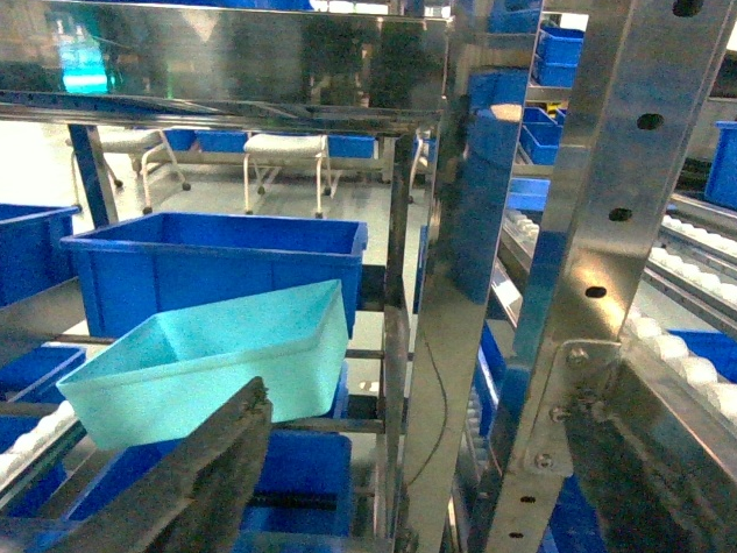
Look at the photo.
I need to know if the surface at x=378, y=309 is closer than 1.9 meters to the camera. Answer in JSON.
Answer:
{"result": true}
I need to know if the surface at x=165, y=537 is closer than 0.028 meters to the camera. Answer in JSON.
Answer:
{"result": false}
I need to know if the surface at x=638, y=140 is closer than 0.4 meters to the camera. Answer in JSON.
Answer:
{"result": true}
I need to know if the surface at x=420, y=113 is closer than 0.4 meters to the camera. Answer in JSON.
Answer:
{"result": true}
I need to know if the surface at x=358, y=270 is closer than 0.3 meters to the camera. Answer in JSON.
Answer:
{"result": false}
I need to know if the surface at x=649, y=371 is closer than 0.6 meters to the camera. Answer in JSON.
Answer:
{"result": true}
